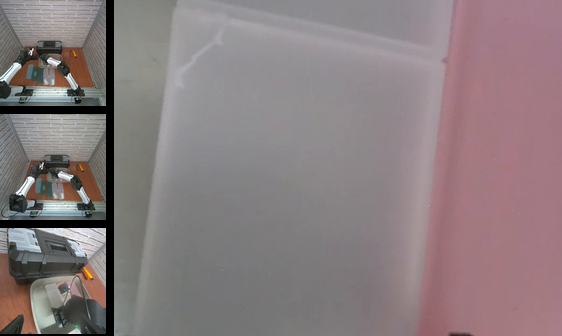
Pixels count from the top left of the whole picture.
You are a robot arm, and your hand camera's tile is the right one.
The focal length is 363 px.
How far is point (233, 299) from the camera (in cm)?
11.2
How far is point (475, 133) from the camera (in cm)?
11.4
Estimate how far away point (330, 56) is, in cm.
10.7
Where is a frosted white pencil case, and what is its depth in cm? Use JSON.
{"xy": [285, 198], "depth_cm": 11.1}
